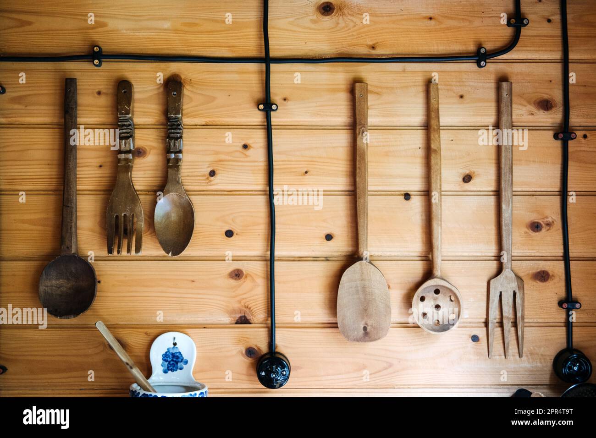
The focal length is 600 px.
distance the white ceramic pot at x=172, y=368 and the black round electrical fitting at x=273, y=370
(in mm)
143 millimeters
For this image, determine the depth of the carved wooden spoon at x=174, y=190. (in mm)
842 millimeters
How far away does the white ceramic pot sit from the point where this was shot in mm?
851 millimeters
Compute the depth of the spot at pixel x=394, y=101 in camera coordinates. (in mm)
860 millimeters
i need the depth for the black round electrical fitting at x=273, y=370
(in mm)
841 millimeters
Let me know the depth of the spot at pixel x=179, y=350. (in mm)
853 millimeters
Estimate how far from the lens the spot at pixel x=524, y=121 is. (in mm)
865 millimeters
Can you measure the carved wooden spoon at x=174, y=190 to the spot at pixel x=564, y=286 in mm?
574 millimeters
